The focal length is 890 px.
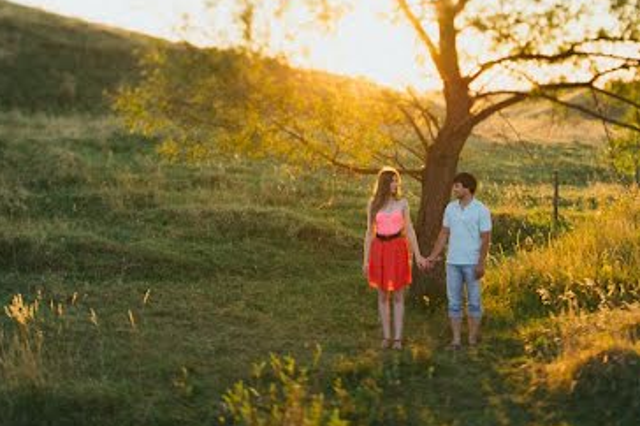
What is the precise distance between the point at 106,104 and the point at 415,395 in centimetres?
3185

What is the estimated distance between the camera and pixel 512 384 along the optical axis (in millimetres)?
10305

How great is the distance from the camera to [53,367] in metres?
10.9

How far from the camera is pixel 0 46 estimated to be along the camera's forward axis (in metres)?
43.5

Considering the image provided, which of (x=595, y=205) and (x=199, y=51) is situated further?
(x=595, y=205)

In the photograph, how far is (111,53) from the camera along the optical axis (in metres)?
45.7

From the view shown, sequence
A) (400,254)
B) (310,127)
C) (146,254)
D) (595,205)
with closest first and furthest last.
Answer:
(400,254)
(310,127)
(146,254)
(595,205)

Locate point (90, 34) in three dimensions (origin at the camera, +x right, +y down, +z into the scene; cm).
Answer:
(-1230, -973, 4887)

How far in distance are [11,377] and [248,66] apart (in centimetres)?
560

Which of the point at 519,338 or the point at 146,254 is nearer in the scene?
the point at 519,338

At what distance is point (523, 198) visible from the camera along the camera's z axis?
78.0 feet

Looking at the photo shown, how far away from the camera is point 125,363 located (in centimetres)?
1137

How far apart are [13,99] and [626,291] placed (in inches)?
1219

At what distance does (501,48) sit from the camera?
12.9 m

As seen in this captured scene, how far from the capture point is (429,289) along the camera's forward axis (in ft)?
48.3

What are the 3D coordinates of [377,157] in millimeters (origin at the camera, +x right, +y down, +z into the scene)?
(967, -937, 14847)

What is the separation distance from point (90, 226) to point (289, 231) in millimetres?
4012

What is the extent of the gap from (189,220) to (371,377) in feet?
32.8

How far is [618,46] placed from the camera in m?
12.3

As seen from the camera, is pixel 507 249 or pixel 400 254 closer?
pixel 400 254

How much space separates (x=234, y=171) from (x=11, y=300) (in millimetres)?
11605

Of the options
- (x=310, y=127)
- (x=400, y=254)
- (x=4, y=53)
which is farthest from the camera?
(x=4, y=53)

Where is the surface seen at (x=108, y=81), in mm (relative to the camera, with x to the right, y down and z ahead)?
(-9767, -6195, 42336)
